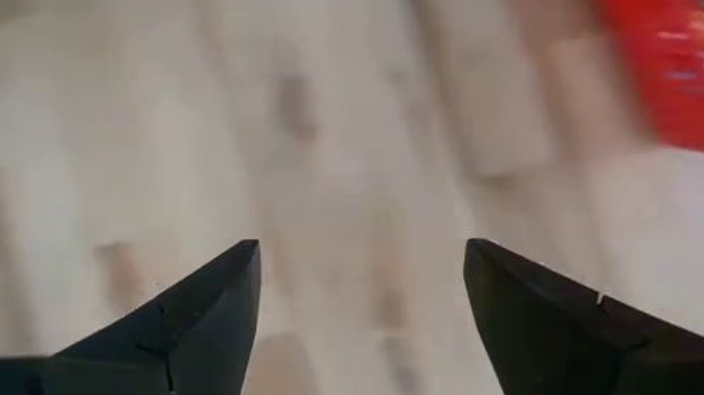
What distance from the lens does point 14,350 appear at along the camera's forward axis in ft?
0.723

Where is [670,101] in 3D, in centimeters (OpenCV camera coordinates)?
(14.0, -4.3, 20.6)

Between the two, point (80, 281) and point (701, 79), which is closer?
point (701, 79)

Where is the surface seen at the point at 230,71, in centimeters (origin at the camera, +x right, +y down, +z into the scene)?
(-6.0, -6.2, 21.8)

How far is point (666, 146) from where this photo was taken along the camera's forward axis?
0.210m

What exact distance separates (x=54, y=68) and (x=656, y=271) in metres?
0.303

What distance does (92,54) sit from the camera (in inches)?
8.67

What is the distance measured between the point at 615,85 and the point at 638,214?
5.9 cm

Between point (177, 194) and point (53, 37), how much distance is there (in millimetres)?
106

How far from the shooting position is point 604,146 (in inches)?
8.33

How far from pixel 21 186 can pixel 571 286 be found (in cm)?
24.9

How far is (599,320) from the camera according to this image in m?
0.069

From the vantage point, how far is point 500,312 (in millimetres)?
90

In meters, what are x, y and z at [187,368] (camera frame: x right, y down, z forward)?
(-0.023, 0.024, 0.063)

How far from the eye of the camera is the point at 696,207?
0.689 feet

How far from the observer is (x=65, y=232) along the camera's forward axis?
8.66 inches

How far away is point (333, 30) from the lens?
0.216m

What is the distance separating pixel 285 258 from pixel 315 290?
2.1 centimetres

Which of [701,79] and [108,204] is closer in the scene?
[701,79]

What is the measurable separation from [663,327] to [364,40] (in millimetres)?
179
